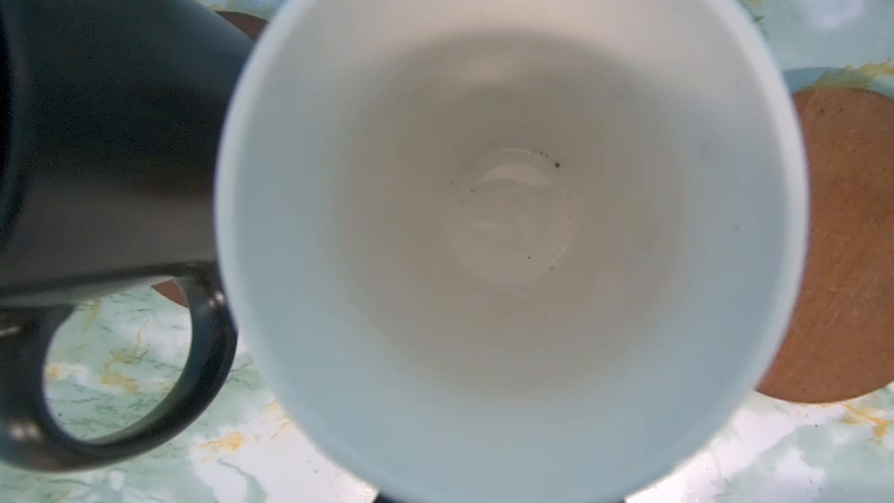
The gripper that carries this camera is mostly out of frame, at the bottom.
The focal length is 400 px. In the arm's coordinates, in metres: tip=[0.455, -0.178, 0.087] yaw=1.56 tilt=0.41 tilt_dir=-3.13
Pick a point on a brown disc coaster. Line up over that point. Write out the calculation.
Brown disc coaster: at (893, 212)
Spot straight below the gripper: (491, 362)
Error right in the picture ≈ 0.147 m
Error up in the picture ≈ 0.058 m
Picture right, in the arm's axes = (cos(yaw), sin(yaw)) = (cos(1.56), sin(1.56)) = (0.011, 1.000)
Picture up, in the arm's axes = (-sin(yaw), cos(yaw)) = (-1.000, 0.011)
Move = error right × picture right + error up × picture up = 0.147 × (0.011, 1.000) + 0.058 × (-1.000, 0.011) = (-0.056, 0.148) m
New position = tip + move = (0.455, -0.178) + (-0.056, 0.148) = (0.399, -0.030) m
Length of the move = √((-0.056)² + 0.148²) = 0.158 m
Lined up already (within 0.02 m)? 0.158 ≥ 0.02, so no
